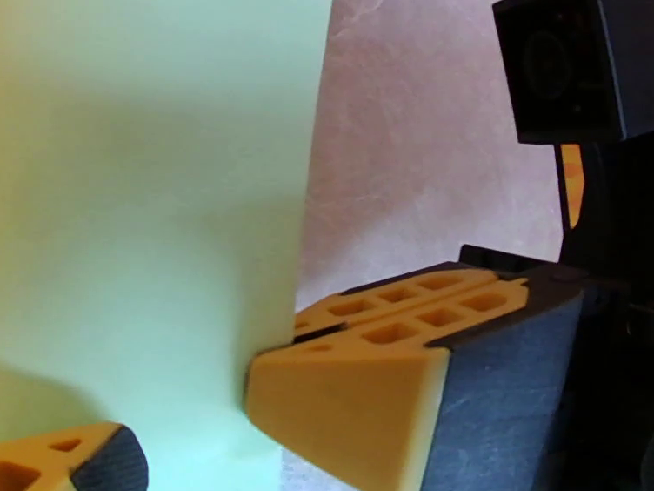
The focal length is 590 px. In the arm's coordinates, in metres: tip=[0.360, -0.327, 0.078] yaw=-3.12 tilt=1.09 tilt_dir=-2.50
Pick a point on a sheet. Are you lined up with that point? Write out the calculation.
Sheet: at (120, 187)
Spot straight below the gripper: (185, 391)
Gap right in the image ≈ -0.014 m
Gap up in the image ≈ 0.042 m
Image right, in the arm's axes = (cos(yaw), sin(yaw)) = (cos(-3.12), sin(-3.12)) = (-1.000, -0.022)
Image up, in the arm's axes = (-sin(yaw), cos(yaw)) = (0.022, -1.000)
Move = gap right × image right + gap up × image up = -0.014 × (-1.000, -0.022) + 0.042 × (0.022, -1.000) = (0.015, -0.042) m
Goal = tip + move = (0.360, -0.327) + (0.015, -0.042) = (0.375, -0.369) m
Length of the move = √(0.015² + (-0.042)²) = 0.045 m
Lined up (within 0.02 m)? 0.045 ≥ 0.02, so no
